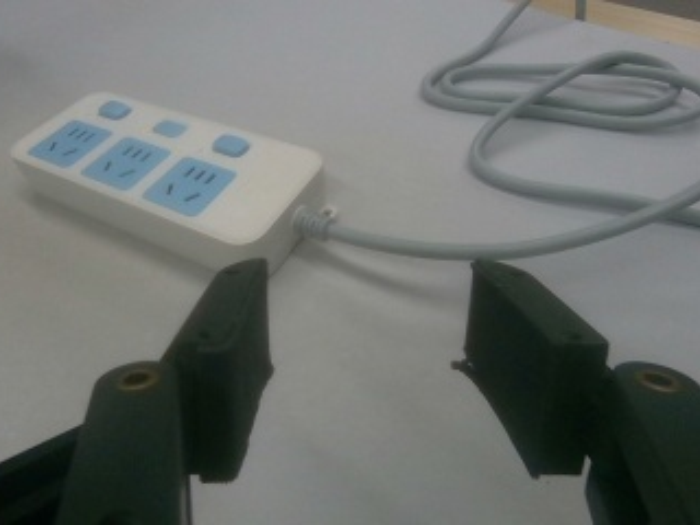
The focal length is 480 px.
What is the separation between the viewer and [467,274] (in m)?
0.226

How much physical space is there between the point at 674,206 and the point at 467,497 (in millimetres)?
151

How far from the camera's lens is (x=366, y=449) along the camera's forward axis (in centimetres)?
17.6

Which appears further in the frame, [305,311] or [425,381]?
[305,311]

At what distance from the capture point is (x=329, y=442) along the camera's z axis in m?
0.177

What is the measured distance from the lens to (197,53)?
366 millimetres

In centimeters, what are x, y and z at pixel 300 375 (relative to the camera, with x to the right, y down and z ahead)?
(-2.0, 4.6, 19.5)

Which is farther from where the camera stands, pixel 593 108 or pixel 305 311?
pixel 593 108

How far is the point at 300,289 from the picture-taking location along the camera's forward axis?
222 mm

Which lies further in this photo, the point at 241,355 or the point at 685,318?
the point at 685,318

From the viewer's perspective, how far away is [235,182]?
0.737ft

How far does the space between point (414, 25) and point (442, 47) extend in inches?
1.67

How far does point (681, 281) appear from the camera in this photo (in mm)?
222

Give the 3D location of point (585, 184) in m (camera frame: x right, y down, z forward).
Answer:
(0.127, -0.042, 0.263)

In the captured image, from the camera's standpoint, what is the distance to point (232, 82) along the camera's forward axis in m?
0.339

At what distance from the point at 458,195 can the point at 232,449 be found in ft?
0.694

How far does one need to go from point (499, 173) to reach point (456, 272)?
71 millimetres

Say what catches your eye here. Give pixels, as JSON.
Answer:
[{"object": "cable", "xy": [545, 110]}]
